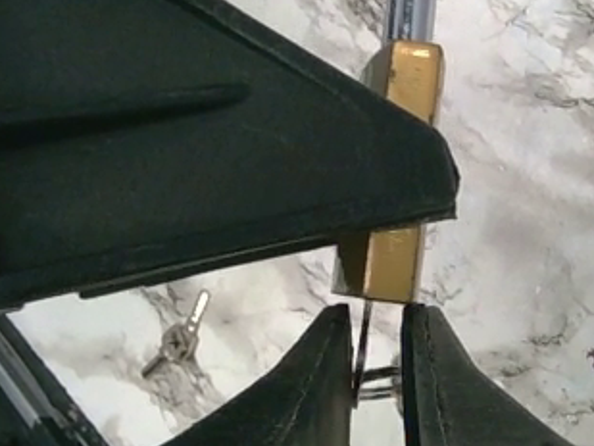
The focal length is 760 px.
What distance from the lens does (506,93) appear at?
33.5 cm

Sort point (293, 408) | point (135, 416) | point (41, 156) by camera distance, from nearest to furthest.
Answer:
point (293, 408), point (41, 156), point (135, 416)

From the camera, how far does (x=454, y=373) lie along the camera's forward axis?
0.334ft

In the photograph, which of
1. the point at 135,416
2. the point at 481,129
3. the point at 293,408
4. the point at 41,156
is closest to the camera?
the point at 293,408

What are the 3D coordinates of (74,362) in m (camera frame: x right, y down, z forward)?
(-0.141, 0.090, 0.511)

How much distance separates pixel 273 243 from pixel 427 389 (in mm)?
32

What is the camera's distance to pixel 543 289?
1.011 feet

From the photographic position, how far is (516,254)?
12.55 inches

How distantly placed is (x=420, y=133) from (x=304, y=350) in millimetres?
38

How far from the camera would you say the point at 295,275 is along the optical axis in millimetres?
399

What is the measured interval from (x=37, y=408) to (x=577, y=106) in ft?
1.307

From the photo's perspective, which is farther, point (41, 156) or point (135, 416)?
point (135, 416)

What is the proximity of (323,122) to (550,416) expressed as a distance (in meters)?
0.227

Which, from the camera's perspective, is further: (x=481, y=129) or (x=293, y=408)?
(x=481, y=129)

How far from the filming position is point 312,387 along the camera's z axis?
0.328 feet

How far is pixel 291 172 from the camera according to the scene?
0.116 meters

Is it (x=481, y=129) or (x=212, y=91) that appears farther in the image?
(x=481, y=129)

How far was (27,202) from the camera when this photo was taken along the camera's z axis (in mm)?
113

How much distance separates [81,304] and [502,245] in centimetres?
30.1

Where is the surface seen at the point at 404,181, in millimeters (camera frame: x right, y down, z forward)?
(17, -6, 117)

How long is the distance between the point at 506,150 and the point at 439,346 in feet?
0.764

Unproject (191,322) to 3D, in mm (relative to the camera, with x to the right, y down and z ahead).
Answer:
(-59, 57, 444)

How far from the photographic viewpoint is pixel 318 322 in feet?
0.438
